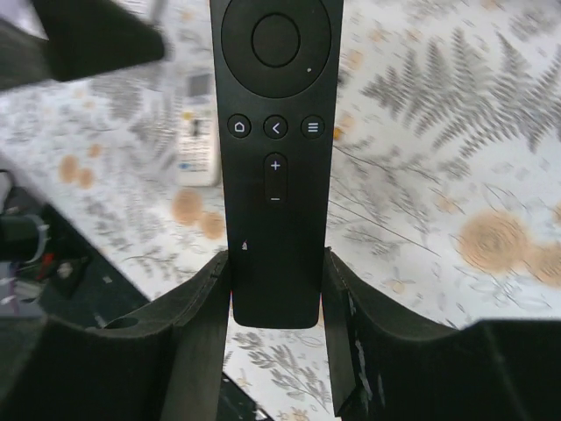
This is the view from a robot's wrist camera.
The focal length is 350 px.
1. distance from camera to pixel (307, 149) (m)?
0.115 m.
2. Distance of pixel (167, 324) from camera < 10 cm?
Yes.
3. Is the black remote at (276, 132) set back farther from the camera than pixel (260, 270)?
No.
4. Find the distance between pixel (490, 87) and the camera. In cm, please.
26.3 cm.
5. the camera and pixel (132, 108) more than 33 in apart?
No.
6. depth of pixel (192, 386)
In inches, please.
2.8 in.
